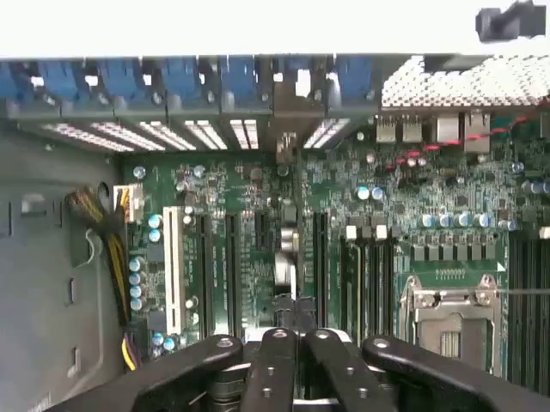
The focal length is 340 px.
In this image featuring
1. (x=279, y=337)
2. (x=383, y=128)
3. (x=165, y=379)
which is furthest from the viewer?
(x=383, y=128)

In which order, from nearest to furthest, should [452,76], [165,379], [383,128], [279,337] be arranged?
1. [165,379]
2. [279,337]
3. [452,76]
4. [383,128]

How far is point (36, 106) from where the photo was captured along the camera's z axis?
0.411 feet

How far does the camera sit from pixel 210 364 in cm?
9.4

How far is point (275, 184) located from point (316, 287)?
0.256ft

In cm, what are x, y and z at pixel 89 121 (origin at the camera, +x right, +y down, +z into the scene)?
(-7.4, -3.6, 13.4)

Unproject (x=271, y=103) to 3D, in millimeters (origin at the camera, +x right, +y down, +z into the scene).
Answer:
(-1, -41, 129)

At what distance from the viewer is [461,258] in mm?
236

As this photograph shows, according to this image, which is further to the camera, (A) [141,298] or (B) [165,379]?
(A) [141,298]

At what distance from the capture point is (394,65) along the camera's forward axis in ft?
0.437

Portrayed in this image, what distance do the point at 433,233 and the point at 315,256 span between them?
0.283ft

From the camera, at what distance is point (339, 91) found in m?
0.128

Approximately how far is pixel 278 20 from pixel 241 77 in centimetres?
3.2

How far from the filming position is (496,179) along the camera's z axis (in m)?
0.241

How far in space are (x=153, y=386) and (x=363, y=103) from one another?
0.382 ft

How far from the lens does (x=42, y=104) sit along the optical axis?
0.410 feet

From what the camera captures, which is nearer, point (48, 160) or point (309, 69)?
point (309, 69)

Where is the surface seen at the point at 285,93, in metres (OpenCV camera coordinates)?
(0.004, -0.044, 0.129)

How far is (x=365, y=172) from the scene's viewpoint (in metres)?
0.238

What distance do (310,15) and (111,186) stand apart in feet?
0.611

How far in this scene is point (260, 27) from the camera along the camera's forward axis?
87 millimetres

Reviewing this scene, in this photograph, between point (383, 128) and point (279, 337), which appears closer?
point (279, 337)

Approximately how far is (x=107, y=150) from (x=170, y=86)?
0.116m
